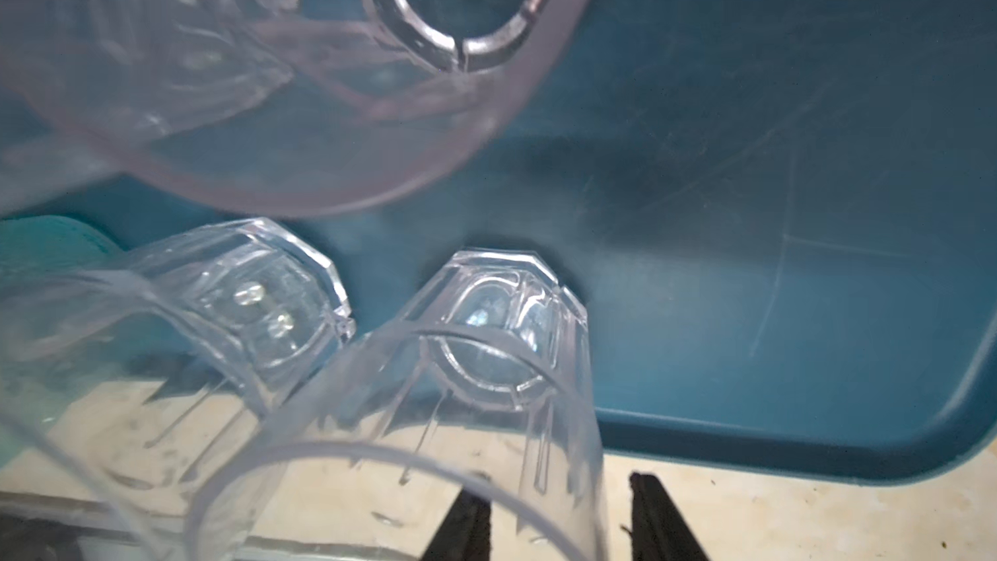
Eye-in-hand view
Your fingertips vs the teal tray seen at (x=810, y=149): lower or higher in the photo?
lower
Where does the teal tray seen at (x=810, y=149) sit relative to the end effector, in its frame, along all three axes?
right 7.7 cm, up 5.7 cm, forward 7.4 cm
